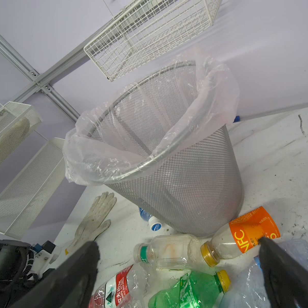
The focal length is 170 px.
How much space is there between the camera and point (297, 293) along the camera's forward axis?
0.06m

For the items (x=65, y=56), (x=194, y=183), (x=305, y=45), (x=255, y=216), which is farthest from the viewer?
(x=65, y=56)

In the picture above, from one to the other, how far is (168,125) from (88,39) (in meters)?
0.36

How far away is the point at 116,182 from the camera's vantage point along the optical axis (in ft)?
0.72

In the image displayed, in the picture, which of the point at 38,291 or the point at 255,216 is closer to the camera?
the point at 38,291

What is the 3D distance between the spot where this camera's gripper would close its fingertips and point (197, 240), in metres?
0.31

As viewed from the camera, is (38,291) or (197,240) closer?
(38,291)

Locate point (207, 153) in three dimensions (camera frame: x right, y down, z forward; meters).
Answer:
(0.079, -0.001, 0.242)

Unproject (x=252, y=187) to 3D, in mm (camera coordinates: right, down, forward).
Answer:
(235, 76, 386)

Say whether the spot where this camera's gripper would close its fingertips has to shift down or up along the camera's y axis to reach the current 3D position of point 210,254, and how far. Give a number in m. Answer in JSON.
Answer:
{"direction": "down", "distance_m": 0.134}

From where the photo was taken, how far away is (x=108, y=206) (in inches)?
25.63

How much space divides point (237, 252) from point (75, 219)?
629 mm

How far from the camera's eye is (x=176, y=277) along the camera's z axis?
0.38 m

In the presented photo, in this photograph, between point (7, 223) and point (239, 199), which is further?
point (7, 223)

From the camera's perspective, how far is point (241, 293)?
0.26 meters

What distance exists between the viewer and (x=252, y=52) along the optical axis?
0.41 meters

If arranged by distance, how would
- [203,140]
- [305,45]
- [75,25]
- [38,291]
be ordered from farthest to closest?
1. [75,25]
2. [305,45]
3. [203,140]
4. [38,291]

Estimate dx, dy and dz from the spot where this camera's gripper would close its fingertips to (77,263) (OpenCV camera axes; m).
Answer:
(-0.045, -0.002, -0.011)

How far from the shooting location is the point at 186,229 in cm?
36.0

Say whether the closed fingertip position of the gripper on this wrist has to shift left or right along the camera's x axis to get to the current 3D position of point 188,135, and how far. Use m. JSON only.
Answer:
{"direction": "right", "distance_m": 0.028}

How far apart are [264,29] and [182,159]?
15.14 inches

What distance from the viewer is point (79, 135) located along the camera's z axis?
0.34m

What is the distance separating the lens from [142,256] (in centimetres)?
41.2

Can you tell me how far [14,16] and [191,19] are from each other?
0.56 m

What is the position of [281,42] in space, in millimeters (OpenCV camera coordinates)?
(308, -250, 371)

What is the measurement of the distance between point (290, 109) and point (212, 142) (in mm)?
410

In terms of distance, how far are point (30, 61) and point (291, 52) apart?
0.88m
